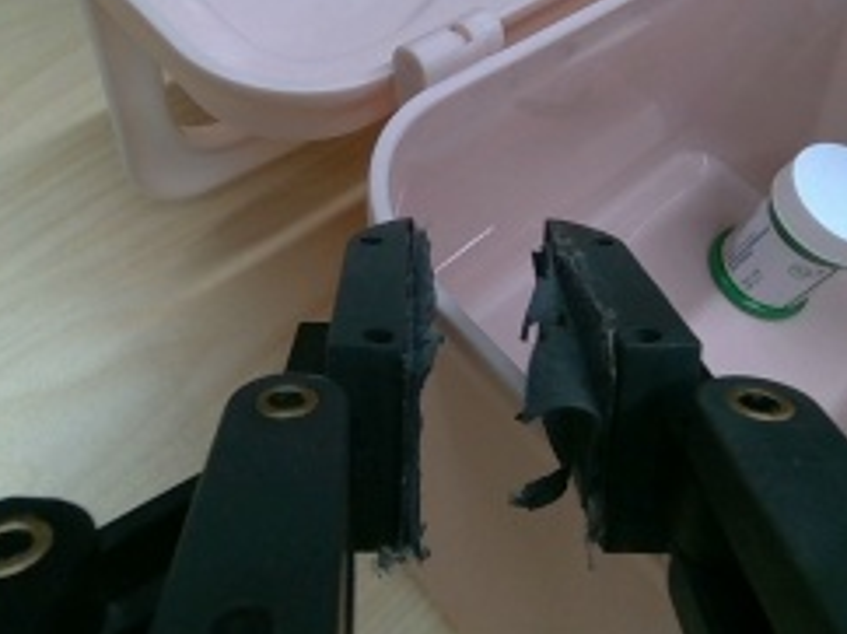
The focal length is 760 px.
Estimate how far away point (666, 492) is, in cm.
7.8
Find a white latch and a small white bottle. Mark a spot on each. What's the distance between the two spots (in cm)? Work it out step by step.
White latch: at (456, 47), depth ≈ 13.0 cm
Small white bottle: at (831, 222), depth ≈ 22.9 cm
Offset in the image plane ≈ 12.2 cm
Depth offset = 22.9 − 13.0 = 9.9 cm
Total distance = √(offset in the image plane² + depth offset²) = √(12.2² + 9.9²) = 15.7 cm
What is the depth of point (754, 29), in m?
0.239
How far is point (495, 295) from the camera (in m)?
0.252
